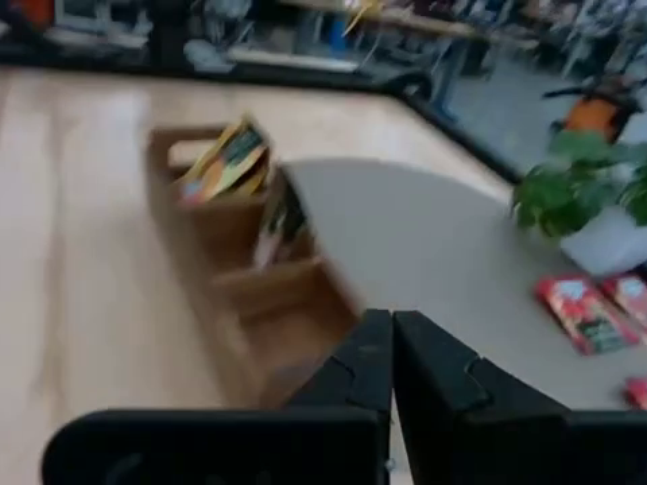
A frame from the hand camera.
The surface at (551, 116): how much farther than the surface at (314, 62)? A rough figure will do.
It's 3.11 metres deeper.
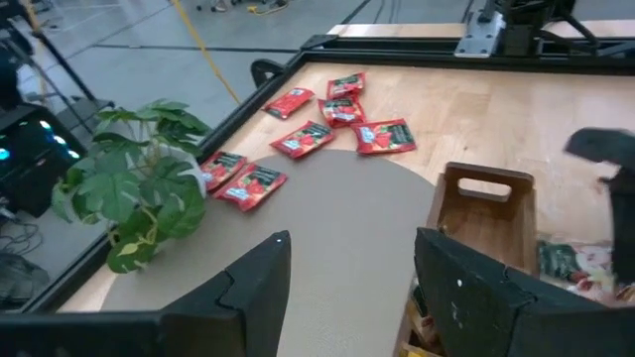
The surface at (404, 266): how much farther than the surface at (462, 315)? A rough figure will do.
It's 0.22 metres deeper.
